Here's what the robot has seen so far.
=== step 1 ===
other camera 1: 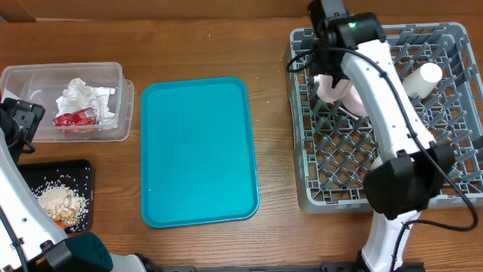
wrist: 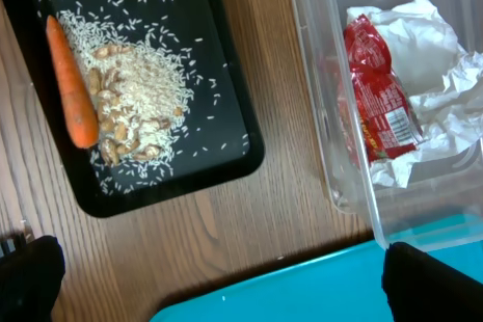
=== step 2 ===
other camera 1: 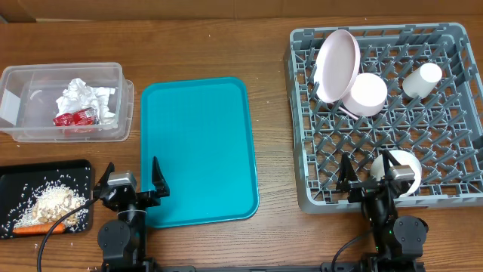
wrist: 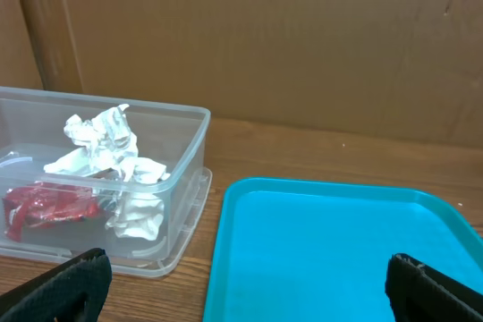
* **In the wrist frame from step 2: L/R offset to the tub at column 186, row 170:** Left 0.06 meters.
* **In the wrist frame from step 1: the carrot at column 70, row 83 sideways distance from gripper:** Left 0.15 meters.
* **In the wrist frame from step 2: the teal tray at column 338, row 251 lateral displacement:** Right 0.10 meters.
